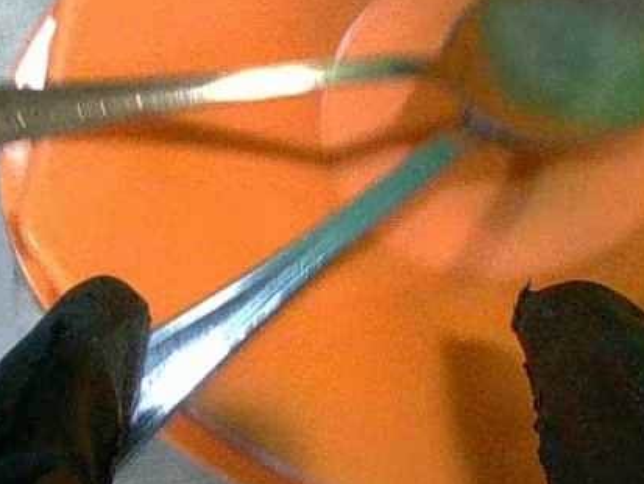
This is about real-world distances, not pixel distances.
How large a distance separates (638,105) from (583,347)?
8.0 centimetres

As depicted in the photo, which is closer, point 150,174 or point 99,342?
point 99,342

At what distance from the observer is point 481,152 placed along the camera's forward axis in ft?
0.492

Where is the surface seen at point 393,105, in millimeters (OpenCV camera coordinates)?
(17, -33, 156)

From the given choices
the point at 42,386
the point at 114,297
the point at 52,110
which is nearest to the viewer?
the point at 42,386

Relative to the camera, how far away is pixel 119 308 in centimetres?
9.0

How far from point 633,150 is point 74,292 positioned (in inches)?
4.74

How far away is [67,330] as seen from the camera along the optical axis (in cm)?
7.9

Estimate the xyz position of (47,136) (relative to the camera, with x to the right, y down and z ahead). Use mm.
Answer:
(-56, -21, 125)

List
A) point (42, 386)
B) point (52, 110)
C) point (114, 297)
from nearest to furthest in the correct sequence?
1. point (42, 386)
2. point (114, 297)
3. point (52, 110)

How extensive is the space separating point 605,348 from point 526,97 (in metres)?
0.079

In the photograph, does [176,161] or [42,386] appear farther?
[176,161]

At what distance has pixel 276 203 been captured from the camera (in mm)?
152

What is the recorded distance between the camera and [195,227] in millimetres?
148

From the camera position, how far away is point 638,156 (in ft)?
0.467

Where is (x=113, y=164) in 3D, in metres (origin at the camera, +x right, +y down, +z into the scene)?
(-0.051, -0.019, 0.151)

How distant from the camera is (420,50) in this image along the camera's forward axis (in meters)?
0.154

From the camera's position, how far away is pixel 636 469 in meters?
0.071

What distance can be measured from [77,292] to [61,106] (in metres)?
0.052

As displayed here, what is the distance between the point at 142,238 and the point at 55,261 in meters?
0.021

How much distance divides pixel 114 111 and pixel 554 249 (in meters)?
0.100

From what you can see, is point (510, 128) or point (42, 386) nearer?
point (42, 386)

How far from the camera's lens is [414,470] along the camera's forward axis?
0.393ft
